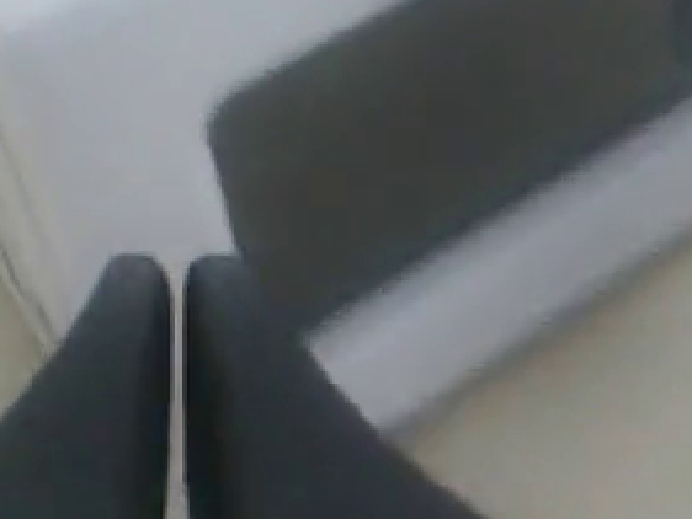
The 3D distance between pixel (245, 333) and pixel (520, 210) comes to 0.39 m.
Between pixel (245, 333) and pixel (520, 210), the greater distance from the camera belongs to pixel (520, 210).
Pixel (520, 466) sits 0.51 m from the camera.
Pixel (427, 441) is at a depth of 0.52 m.
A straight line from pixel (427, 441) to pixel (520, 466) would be 0.04 m long.
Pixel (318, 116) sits 0.37 m from the camera.
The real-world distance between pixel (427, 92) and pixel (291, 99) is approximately 0.06 m.
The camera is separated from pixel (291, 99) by 0.36 m.
